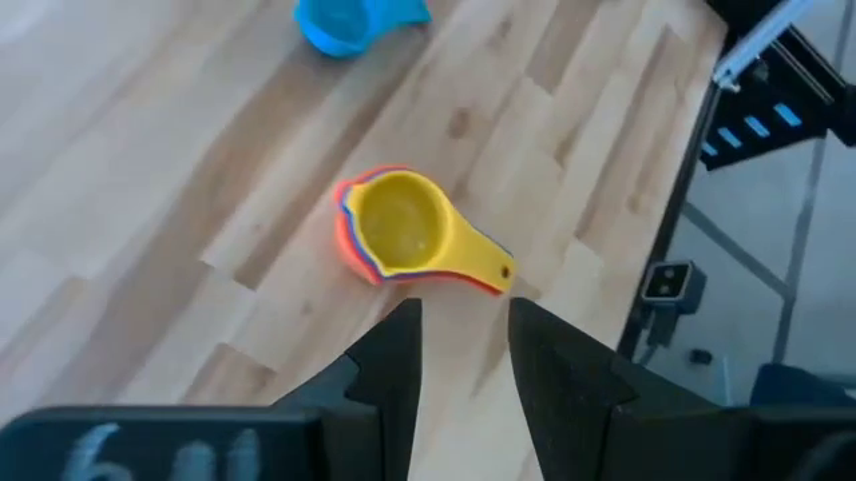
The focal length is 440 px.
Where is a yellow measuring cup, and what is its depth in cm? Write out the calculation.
Pixel: (408, 241)
Endpoints: (422, 278), (429, 180)
Size in pixels = sqrt((429 - 422)^2 + (278 - 180)^2) = 98 px
Real size ≈ 7.0 cm
Distance = focal length * real size / size in pixels = 440 * 7.0 / 98 = 31.4 cm
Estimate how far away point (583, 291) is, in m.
0.427
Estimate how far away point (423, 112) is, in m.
0.394
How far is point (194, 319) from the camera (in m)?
0.298
